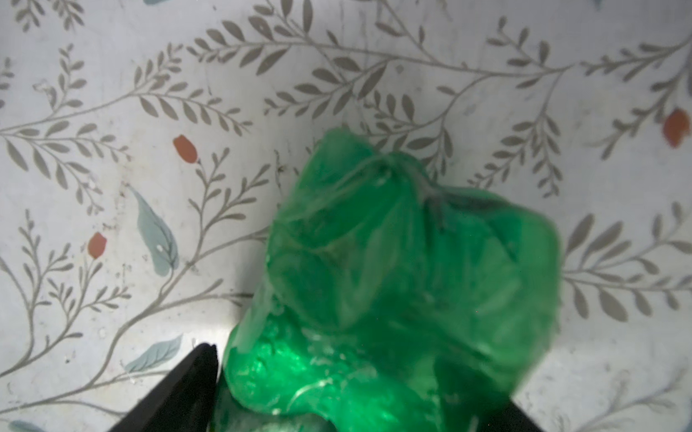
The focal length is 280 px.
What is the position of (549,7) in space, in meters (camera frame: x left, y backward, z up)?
(-0.059, -0.082, 0.057)

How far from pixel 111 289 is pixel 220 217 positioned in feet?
0.174

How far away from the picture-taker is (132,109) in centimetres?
8.9

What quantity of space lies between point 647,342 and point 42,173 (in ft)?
0.727

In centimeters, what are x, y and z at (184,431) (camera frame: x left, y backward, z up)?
(4.0, -7.0, -5.0)

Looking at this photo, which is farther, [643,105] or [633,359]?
[633,359]

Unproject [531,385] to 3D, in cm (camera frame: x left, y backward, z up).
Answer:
(-6.8, -11.1, -5.8)

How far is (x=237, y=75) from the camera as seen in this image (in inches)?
3.39

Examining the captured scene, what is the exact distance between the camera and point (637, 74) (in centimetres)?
8.6

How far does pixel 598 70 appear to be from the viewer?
3.38 inches

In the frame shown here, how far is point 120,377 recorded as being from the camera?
11.3 centimetres

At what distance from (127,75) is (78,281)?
0.076 meters

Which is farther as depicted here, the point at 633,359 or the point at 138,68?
the point at 633,359

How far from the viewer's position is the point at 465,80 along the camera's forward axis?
0.284ft

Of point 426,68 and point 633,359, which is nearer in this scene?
point 426,68

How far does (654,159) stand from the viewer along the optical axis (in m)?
0.092

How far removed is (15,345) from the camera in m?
0.110

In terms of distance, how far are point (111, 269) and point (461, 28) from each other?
0.144 metres

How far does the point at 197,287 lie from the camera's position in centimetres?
10.3

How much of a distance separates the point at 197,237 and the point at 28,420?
0.380 feet

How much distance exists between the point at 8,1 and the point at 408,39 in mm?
130
